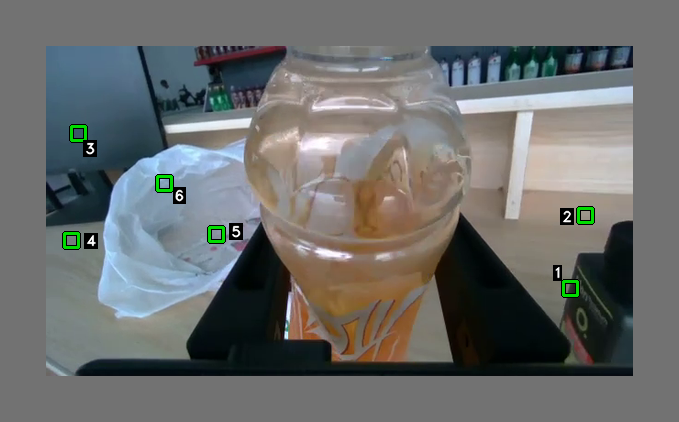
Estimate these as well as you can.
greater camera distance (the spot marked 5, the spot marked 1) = spot marked 5
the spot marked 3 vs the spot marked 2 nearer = spot marked 2
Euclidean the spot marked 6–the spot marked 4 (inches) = 11
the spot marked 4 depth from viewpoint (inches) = 25
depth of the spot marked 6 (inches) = 21
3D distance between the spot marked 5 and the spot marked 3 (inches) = 21
